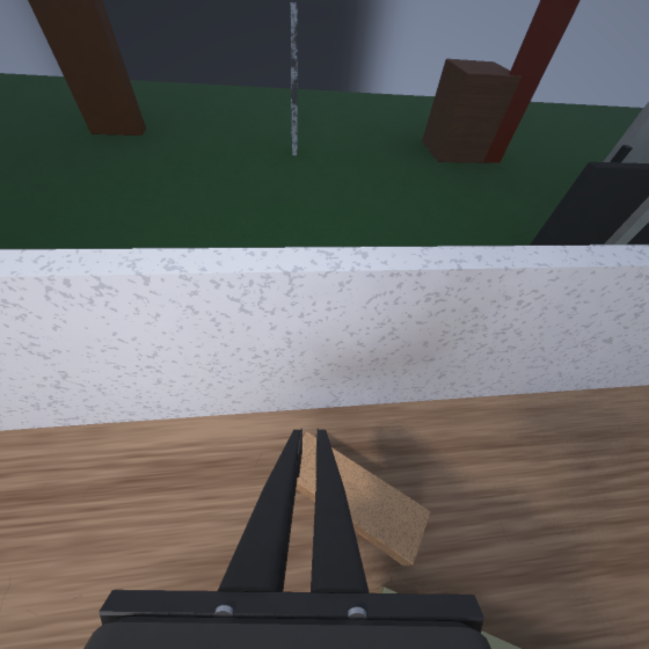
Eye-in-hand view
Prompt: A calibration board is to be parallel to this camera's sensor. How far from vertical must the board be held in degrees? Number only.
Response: 51

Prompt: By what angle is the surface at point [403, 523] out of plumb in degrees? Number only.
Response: 90

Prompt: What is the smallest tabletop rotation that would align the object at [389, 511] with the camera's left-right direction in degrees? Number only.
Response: 31

